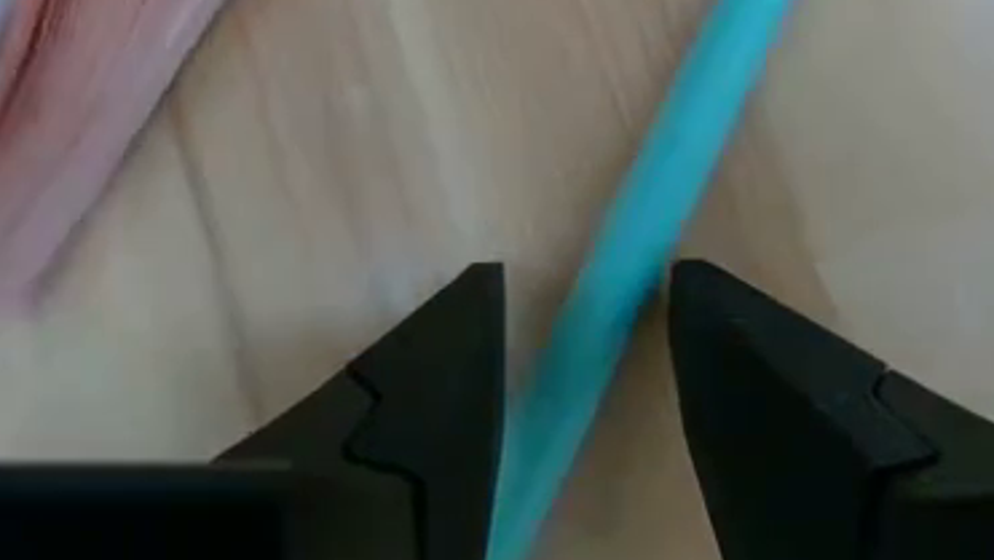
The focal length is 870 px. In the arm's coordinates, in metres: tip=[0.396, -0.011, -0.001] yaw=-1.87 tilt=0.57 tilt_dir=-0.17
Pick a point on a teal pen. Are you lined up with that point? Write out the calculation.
Teal pen: at (547, 424)
Where the gripper would land: (595, 304)
Gap right in the image: about -0.006 m
Gap up in the image: about -0.014 m
Image right, in the arm's axes = (cos(yaw), sin(yaw)) = (cos(-1.87), sin(-1.87)) = (-0.295, -0.956)
Image up, in the arm's axes = (-sin(yaw), cos(yaw)) = (0.956, -0.295)
Move = gap right * image right + gap up * image up = -0.006 * (-0.295, -0.956) + (-0.014) * (0.956, -0.295) = (-0.012, 0.010) m
New position = tip + move = (0.396, -0.011) + (-0.012, 0.010) = (0.384, -0.001) m
Length of the move = sqrt((-0.012)^2 + 0.010^2) = 0.016 m
Lined up (within 0.02 m)? 0.016 < 0.02, so yes
